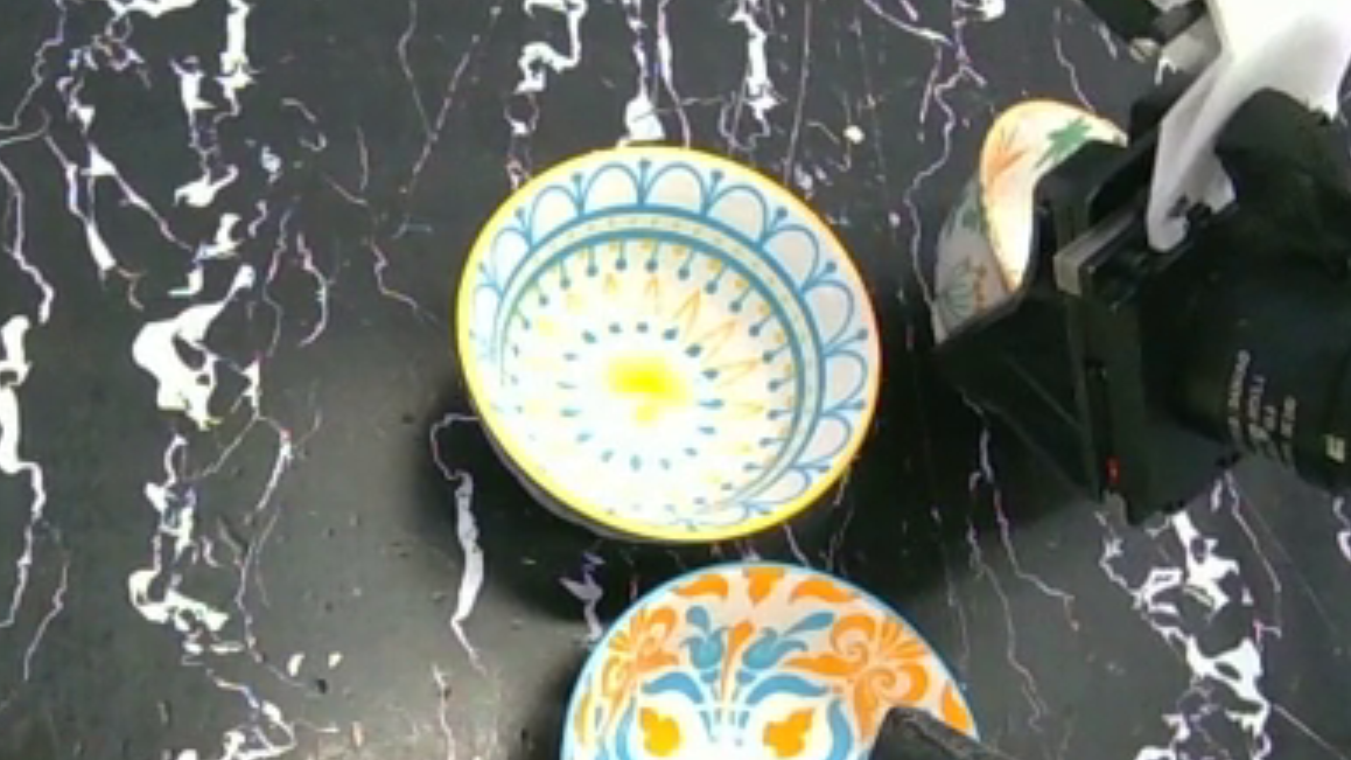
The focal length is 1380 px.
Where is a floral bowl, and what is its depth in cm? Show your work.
Location: (981, 257)
Edge pixels: (932, 311), (1076, 108)
Size in pixels = sqrt((1076 - 932)**2 + (311 - 108)**2) = 249 px
Actual size ~ 7.7 cm
Depth = focal length * actual size / size in pixels = 1380 * 7.7 / 249 = 42.7 cm
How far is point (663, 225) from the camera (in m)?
0.421
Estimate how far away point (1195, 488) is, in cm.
34.9
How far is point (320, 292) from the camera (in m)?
0.451
